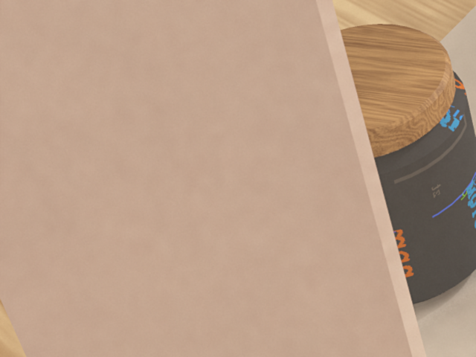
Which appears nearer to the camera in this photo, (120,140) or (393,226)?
(120,140)

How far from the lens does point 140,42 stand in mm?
587

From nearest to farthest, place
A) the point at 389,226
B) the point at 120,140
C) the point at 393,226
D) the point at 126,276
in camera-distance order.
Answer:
the point at 389,226
the point at 120,140
the point at 126,276
the point at 393,226

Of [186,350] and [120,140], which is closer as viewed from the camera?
[120,140]

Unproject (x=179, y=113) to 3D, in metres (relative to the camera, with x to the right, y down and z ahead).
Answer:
(-0.019, -0.021, 0.598)

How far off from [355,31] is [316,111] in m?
0.286

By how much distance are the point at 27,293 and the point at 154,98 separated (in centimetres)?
18.4

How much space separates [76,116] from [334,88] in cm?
13.5

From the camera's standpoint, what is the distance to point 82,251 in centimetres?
70.4

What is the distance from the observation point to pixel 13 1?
621 mm

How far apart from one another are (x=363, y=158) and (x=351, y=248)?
42 mm

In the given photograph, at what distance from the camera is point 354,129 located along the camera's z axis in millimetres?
545

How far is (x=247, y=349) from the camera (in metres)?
0.669

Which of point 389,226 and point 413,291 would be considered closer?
point 389,226

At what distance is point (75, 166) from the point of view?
2.184ft

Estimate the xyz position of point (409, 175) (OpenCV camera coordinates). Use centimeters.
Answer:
(7.2, -0.1, 78.2)

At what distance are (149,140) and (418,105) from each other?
188 millimetres

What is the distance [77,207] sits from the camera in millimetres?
685

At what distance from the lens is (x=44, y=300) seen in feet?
2.473

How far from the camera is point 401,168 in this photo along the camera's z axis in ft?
2.556

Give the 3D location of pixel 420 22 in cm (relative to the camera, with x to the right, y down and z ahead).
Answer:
(10.0, -8.5, 101.3)

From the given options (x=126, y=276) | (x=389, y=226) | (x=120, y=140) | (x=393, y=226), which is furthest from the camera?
(x=393, y=226)

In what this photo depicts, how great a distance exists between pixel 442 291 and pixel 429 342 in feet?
0.085
